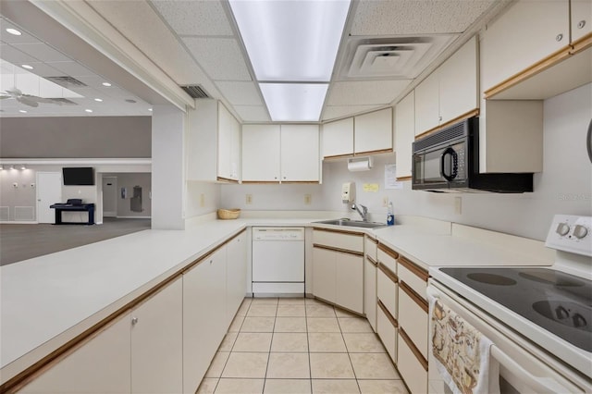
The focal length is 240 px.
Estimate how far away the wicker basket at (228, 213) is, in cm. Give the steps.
Opposite edges: (216, 214), (240, 214)
Actual size ≈ 31.6 cm
Size in pixels = 240 - 216 = 24 px
Distance = focal length · actual size / size in pixels = 240 · 31.6 / 24 = 316.0 cm
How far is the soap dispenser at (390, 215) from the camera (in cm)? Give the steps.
Opposite edges: (390, 202), (390, 225)
Actual size ≈ 26.4 cm
Size in pixels = 225 - 202 = 23 px
Distance = focal length · actual size / size in pixels = 240 · 26.4 / 23 = 275.5 cm
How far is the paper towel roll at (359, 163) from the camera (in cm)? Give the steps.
Opposite edges: (347, 165), (372, 163)
Actual size ≈ 30.6 cm
Size in pixels = √((372 - 347)² + (165 - 163)²) = 25 px
Distance = focal length · actual size / size in pixels = 240 · 30.6 / 25 = 293.8 cm
